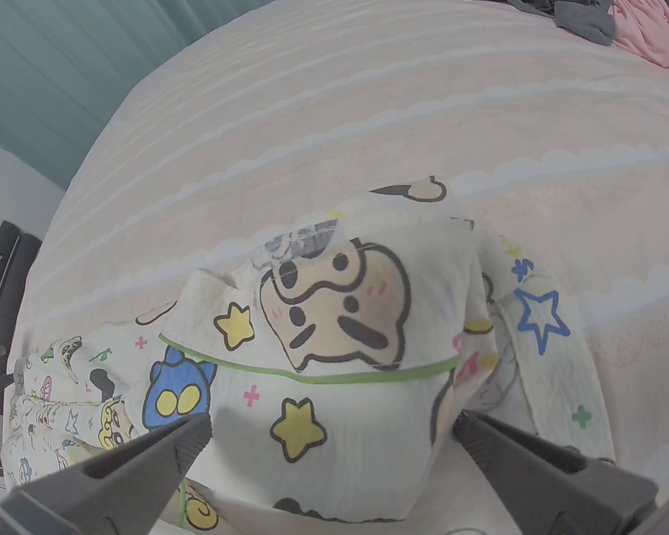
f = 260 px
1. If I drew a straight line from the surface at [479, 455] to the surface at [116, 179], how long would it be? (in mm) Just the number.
478
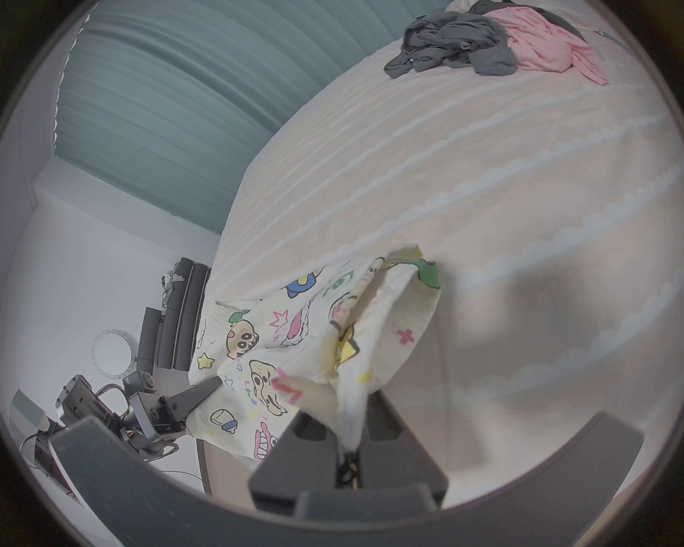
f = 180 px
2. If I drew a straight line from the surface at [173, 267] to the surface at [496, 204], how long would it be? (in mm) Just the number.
2567
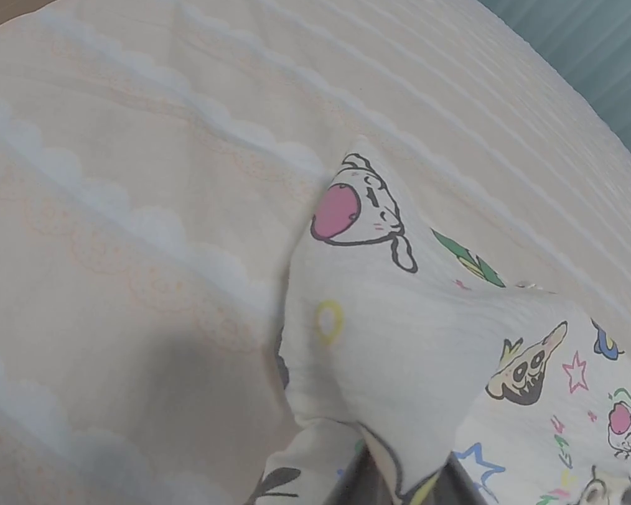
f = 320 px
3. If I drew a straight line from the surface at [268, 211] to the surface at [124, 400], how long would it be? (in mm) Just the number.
93
